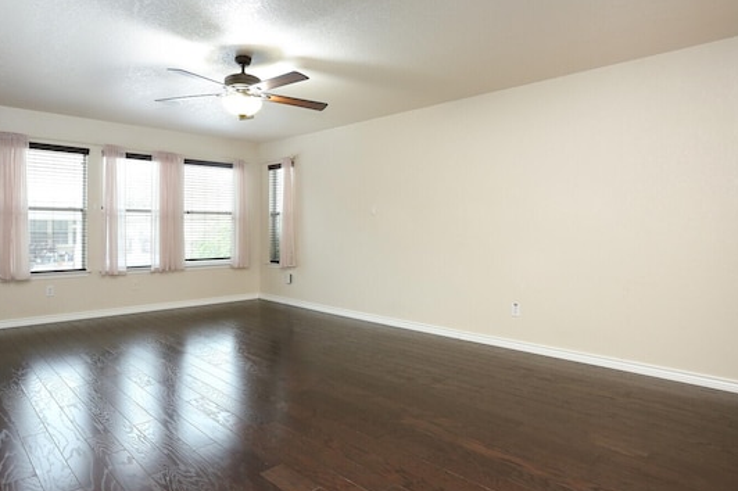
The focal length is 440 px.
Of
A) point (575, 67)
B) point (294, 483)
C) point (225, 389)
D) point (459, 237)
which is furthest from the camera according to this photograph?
point (459, 237)

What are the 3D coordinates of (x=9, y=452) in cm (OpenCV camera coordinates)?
(-189, 109, 220)

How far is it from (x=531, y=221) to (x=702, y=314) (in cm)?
148

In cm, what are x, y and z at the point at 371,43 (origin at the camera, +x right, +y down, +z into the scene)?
(1, -153, 327)

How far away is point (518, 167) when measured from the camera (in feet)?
14.4

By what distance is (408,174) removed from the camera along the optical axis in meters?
5.27

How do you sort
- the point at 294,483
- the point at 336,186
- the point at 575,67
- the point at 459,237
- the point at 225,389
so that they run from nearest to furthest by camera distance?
the point at 294,483 → the point at 225,389 → the point at 575,67 → the point at 459,237 → the point at 336,186

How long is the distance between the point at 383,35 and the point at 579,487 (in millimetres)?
2970

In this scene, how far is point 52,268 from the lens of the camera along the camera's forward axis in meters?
5.21

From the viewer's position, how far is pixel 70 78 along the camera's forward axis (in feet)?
12.7

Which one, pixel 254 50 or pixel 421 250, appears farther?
pixel 421 250

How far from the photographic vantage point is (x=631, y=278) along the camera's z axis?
3777 mm

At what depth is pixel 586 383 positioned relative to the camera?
11.5 ft

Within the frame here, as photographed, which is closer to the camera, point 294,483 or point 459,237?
point 294,483

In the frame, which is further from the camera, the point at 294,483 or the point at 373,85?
the point at 373,85

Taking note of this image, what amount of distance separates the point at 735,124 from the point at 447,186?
7.94 feet

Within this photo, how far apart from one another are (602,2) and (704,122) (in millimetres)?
1423

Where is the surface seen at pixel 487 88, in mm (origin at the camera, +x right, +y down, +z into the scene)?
(1175, -1576, 4395)

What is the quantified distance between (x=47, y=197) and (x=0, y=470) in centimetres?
415

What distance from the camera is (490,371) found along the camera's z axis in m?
3.75

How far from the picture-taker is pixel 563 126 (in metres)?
4.11

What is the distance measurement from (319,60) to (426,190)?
6.79 feet

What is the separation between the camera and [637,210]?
373 cm
